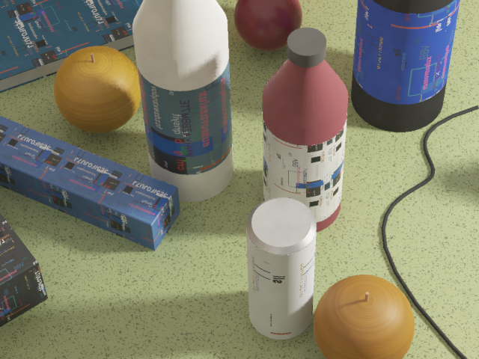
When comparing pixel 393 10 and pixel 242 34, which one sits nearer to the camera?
pixel 393 10

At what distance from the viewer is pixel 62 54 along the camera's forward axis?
1.209 metres

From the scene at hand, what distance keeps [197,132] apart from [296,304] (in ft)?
0.557

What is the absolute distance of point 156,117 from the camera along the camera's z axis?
103.7 cm

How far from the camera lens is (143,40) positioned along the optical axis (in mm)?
977

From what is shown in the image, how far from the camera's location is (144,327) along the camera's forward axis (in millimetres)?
1040

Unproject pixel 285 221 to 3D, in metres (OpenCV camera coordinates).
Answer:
(0.035, 0.031, 0.939)

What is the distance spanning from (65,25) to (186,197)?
0.792ft

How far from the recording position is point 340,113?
0.987m

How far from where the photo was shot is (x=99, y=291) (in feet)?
3.489

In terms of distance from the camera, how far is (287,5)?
118.4 cm

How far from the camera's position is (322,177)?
103.4 cm

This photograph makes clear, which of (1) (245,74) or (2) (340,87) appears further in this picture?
(1) (245,74)

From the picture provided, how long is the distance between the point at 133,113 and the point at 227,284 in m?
0.193

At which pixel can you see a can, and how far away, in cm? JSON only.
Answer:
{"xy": [281, 267], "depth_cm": 93.9}

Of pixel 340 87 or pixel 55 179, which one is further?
pixel 55 179

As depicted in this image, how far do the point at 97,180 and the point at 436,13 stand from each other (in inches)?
12.76

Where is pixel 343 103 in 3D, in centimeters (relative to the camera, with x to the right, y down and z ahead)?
(8.3, -6.0, 98.9)
